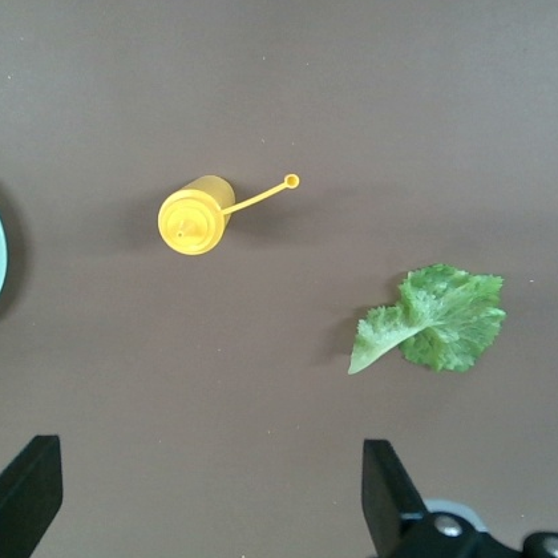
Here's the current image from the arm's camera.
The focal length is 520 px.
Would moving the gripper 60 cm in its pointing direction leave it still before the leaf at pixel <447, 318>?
Nope.
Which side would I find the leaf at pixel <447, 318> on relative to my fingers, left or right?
To bring the tool in line with the leaf at pixel <447, 318>, nudge it right.
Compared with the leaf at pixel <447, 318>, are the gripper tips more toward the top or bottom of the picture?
The gripper tips are nearer the bottom of the picture than the leaf at pixel <447, 318>.
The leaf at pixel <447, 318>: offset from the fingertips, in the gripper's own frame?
The fingertips will meet the leaf at pixel <447, 318> after a gripper-frame move of 20.8 cm to the right, 3.3 cm down and 33.9 cm forward.
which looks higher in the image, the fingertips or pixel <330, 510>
In the image, the fingertips appear higher than pixel <330, 510>.
